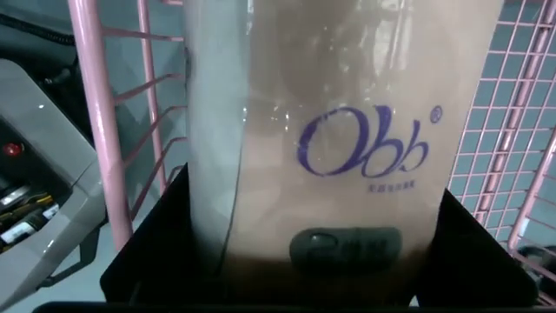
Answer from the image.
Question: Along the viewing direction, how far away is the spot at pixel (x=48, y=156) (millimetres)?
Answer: 559

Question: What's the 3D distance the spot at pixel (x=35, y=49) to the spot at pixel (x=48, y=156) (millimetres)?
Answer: 248

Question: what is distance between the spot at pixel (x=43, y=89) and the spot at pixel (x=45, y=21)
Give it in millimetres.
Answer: 256

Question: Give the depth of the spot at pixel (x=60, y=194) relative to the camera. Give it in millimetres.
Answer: 595

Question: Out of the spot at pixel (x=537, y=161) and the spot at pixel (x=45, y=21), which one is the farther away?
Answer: spot at pixel (x=45, y=21)

